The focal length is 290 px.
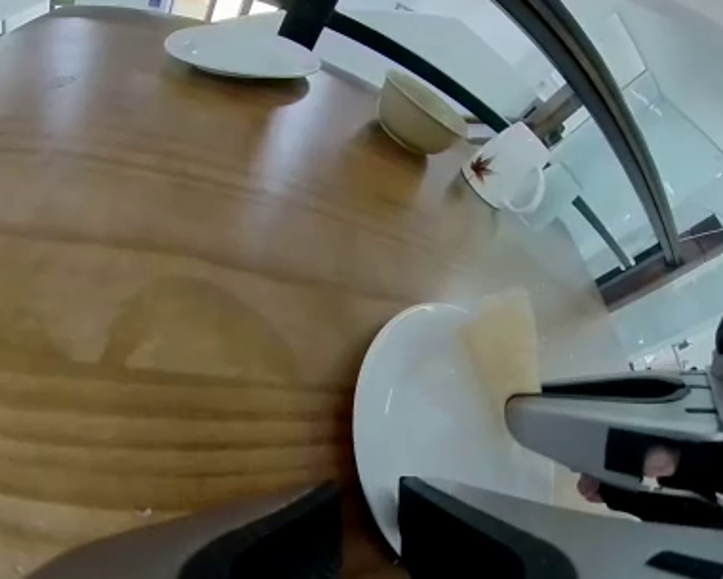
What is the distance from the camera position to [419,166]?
30.1 cm

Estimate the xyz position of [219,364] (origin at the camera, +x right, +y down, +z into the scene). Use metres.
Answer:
(-0.055, 0.028, 0.103)

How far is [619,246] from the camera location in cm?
89.1

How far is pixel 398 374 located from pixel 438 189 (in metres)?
0.23

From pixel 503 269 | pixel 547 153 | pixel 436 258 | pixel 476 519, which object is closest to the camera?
pixel 476 519

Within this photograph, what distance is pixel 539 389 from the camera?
0.14 meters

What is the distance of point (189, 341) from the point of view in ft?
0.33

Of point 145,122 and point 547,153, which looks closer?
point 145,122

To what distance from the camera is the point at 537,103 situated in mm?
1878

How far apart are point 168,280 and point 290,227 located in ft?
0.23

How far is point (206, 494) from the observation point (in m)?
0.07

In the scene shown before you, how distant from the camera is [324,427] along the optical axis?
108 millimetres

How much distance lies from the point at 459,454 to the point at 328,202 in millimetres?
170

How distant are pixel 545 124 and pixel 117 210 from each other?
267.6 cm

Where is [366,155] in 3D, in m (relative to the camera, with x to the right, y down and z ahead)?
(0.004, -0.120, 0.253)

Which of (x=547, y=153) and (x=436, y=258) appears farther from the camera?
(x=547, y=153)

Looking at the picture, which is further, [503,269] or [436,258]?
[503,269]

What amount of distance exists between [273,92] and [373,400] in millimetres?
275

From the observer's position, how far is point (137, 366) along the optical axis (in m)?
0.09

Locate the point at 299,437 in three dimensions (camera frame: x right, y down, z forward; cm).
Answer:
(-2.5, 5.7, 10.1)

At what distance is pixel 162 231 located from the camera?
0.12m

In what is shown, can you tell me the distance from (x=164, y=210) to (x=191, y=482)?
12.2 centimetres

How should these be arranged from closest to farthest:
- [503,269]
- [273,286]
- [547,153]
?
[273,286], [503,269], [547,153]
